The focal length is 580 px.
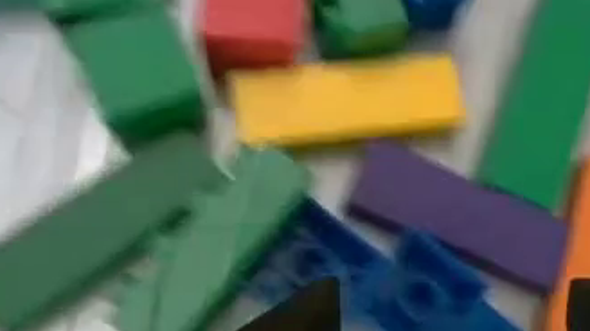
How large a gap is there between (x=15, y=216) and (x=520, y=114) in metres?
0.167

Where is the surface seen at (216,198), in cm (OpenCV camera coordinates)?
(-2.1, 0.9, 16.5)

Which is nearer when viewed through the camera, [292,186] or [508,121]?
[292,186]

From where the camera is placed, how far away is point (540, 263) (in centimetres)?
18.2

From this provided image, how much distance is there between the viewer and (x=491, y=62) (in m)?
0.219

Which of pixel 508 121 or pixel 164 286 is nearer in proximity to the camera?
pixel 164 286

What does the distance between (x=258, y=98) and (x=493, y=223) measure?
0.284 feet

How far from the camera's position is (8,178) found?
0.640 feet

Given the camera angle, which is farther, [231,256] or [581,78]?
[581,78]

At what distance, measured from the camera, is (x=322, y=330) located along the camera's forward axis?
0.289 ft

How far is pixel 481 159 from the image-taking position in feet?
0.639

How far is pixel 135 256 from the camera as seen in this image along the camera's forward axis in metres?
0.181

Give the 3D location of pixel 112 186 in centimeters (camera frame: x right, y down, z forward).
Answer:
(-5.3, 0.7, 18.1)

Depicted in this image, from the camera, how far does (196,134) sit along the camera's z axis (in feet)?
0.658

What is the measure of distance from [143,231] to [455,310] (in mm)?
96

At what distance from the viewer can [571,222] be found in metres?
0.188

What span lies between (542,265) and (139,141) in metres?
0.135

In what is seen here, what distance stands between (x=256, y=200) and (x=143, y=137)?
0.150 ft

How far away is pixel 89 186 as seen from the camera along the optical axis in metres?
0.181

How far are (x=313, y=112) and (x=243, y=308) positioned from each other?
2.61 inches

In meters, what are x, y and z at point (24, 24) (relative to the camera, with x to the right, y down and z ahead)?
(-0.088, -0.046, 0.210)
